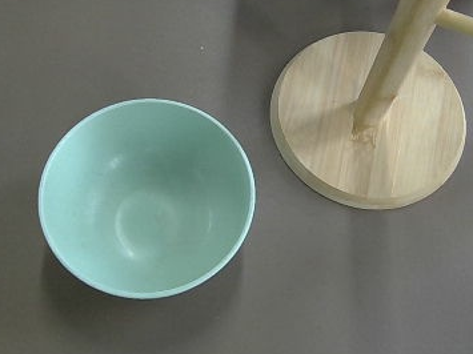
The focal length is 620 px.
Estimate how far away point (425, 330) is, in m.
0.42
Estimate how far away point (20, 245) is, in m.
0.42
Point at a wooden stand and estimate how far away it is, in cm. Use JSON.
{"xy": [367, 113], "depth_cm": 44.6}
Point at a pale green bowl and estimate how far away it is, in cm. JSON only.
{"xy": [148, 189], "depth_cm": 43.1}
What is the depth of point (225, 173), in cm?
40.9
